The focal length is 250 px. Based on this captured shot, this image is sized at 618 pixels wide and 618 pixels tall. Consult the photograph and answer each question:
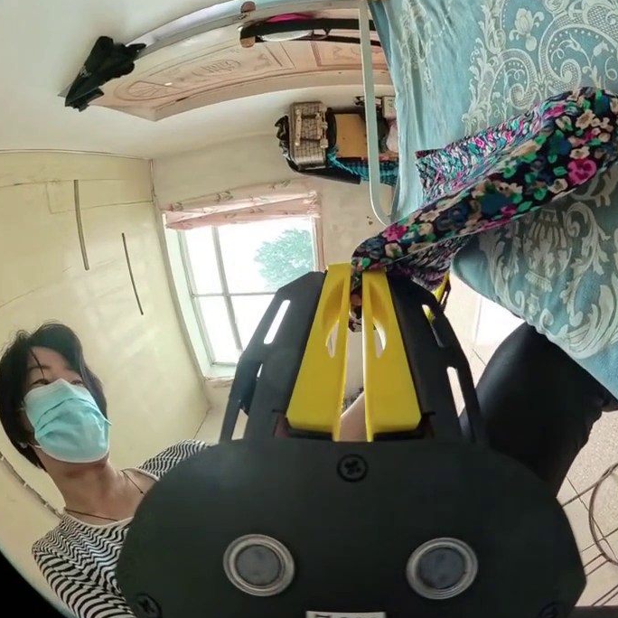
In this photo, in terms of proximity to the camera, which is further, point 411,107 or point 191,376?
point 191,376

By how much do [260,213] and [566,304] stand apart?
133.27 inches

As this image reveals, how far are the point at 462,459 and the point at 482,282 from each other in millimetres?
357

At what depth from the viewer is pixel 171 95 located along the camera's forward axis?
4.711 feet

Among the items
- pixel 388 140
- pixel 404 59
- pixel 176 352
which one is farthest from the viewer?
pixel 176 352

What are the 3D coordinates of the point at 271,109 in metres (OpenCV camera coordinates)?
(-0.446, -1.887, 1.984)

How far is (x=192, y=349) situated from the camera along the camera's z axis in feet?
14.196

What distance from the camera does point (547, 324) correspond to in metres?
0.185

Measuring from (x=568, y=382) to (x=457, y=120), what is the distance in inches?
17.86

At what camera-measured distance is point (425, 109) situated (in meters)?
0.451

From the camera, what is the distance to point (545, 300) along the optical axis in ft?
0.610

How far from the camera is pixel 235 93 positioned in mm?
1584

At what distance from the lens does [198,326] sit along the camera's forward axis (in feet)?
14.598

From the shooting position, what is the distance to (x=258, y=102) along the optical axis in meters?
1.778

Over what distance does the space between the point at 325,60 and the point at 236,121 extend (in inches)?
53.29

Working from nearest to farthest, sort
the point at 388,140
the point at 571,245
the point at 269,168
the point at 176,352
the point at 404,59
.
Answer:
the point at 571,245 → the point at 404,59 → the point at 388,140 → the point at 269,168 → the point at 176,352

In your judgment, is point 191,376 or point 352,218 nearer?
point 352,218

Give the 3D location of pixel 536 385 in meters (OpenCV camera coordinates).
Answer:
(0.244, 0.096, 0.202)

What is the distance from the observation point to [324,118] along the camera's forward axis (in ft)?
6.122

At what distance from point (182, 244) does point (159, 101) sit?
8.372 feet

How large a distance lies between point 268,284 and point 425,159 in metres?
3.623

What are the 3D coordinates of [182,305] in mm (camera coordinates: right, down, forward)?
(-2143, -10, 4064)

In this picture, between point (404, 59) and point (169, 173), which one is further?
point (169, 173)
